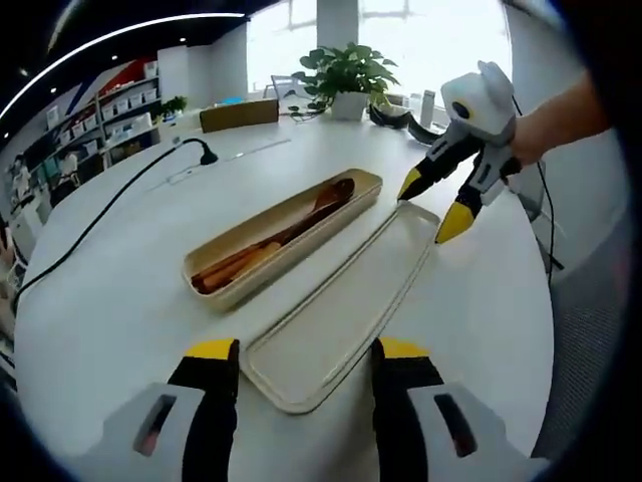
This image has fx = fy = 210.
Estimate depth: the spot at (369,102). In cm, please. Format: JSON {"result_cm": 72.9}
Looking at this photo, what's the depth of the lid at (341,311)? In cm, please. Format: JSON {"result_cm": 14.1}
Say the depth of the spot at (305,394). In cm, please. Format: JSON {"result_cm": 9.8}
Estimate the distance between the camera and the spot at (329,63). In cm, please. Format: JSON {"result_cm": 64.0}
